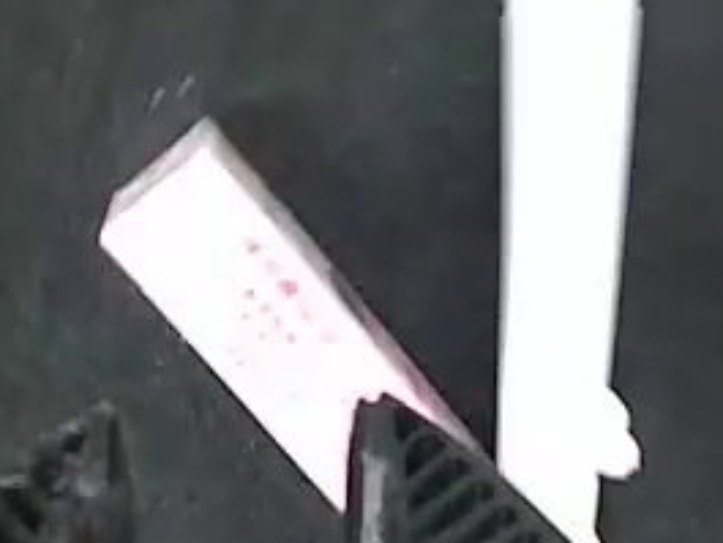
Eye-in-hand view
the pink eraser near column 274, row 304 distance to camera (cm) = 14.7
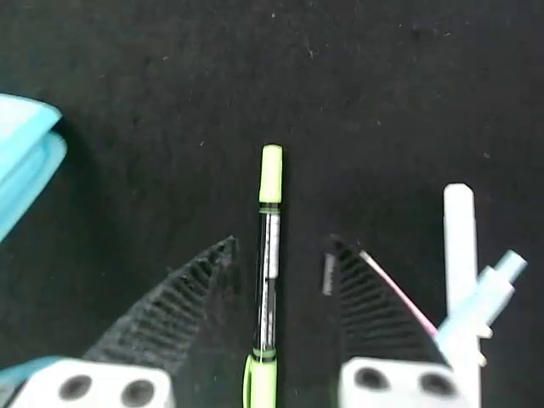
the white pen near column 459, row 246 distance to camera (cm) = 18.2
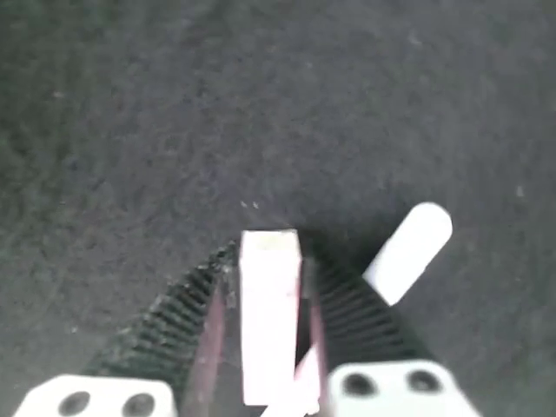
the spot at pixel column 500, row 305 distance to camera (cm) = 13.0
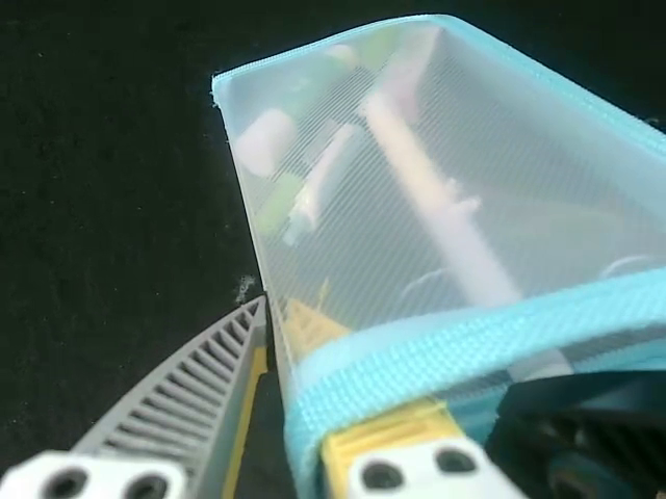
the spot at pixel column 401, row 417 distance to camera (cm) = 8.3
